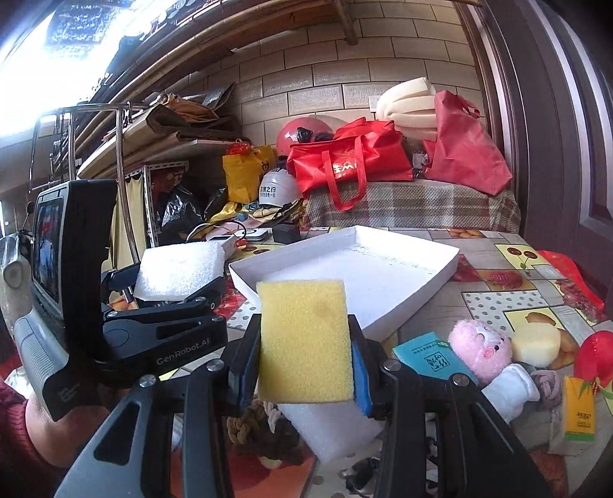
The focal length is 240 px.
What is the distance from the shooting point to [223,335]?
0.428ft

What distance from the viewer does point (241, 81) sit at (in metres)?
1.003

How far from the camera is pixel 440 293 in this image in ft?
0.996

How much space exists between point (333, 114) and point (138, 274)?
106.9 centimetres

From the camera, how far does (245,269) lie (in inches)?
15.33

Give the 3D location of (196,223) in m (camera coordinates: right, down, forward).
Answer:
(-0.485, -0.161, 0.982)

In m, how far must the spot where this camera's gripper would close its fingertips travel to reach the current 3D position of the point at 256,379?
0.053

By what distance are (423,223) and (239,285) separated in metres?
0.594

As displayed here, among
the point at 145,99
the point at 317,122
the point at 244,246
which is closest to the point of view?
the point at 244,246

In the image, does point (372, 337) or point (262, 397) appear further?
point (372, 337)

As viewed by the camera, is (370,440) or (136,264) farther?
(136,264)

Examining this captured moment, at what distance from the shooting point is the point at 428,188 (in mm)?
630

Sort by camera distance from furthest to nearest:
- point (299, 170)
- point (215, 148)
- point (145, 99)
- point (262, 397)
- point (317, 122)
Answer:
1. point (145, 99)
2. point (215, 148)
3. point (317, 122)
4. point (299, 170)
5. point (262, 397)

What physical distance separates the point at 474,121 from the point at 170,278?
871 millimetres

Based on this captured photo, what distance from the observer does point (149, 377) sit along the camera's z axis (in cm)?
6.3

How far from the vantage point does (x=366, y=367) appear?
76 mm

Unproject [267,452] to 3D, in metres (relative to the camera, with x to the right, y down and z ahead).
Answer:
(-0.024, 0.126, 0.115)

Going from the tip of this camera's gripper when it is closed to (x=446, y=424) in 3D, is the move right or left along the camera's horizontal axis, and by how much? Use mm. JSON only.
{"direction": "right", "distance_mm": 44}

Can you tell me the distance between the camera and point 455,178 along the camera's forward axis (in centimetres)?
58.8

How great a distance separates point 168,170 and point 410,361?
1.285 m

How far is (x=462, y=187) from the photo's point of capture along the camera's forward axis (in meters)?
0.572

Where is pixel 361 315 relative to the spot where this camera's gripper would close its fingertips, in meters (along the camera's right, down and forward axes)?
(0.069, 0.032, 0.149)

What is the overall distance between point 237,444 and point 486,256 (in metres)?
0.523

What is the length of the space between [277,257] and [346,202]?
0.387 meters

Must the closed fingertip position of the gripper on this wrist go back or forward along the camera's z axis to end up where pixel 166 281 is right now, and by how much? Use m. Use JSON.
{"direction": "forward", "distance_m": 0.054}

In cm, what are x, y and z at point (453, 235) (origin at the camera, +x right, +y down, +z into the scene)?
(37.3, -6.0, 50.3)

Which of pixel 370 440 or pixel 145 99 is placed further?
pixel 145 99
